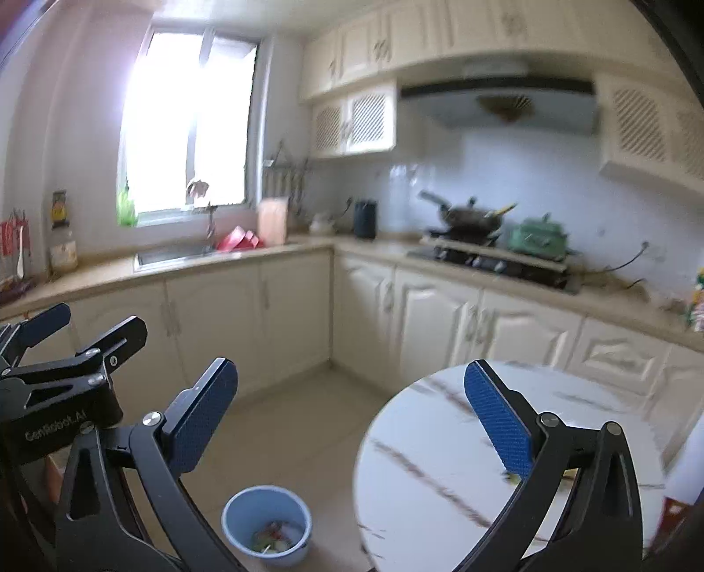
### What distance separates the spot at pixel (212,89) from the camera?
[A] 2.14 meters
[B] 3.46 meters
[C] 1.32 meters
[C] 1.32 meters

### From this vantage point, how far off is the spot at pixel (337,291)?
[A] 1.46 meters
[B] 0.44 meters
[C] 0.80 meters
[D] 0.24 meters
[A] 1.46 meters

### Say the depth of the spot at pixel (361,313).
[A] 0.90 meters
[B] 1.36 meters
[B] 1.36 meters

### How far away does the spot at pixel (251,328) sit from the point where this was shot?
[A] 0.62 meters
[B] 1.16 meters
[B] 1.16 meters

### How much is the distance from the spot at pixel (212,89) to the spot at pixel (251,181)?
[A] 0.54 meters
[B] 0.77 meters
[B] 0.77 meters

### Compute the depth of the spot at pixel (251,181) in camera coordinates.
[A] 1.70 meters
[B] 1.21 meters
[A] 1.70 meters

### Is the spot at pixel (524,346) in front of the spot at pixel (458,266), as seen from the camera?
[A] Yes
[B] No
[A] Yes

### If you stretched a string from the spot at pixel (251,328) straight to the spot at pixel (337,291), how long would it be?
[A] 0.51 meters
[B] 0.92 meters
[A] 0.51 meters

